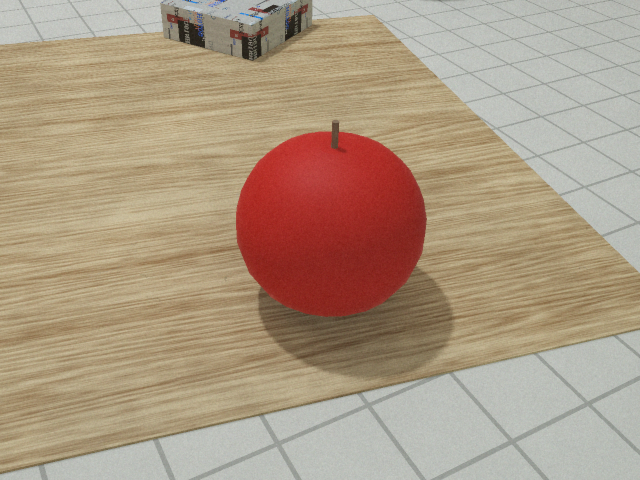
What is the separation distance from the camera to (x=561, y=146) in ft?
1.293

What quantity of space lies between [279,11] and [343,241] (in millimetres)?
297

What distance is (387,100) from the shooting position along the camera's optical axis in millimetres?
432

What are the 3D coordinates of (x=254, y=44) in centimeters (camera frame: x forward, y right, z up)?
(46.8, -4.4, 13.2)

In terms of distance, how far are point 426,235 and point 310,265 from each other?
0.100 metres

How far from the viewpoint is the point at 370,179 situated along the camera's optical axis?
0.240 metres

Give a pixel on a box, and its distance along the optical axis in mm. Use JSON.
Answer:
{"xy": [235, 24], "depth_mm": 463}

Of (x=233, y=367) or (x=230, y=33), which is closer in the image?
(x=233, y=367)

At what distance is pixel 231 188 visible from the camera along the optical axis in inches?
13.69

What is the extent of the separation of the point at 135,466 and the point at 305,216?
3.83 inches

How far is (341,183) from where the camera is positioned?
236mm

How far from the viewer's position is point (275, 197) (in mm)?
240

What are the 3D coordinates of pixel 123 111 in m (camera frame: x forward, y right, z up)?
(0.410, -0.116, 0.076)

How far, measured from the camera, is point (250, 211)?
0.247 metres

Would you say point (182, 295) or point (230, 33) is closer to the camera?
point (182, 295)

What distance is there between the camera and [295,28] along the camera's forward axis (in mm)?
509

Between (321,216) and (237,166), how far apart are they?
142 millimetres

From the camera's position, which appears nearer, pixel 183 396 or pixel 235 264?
pixel 183 396
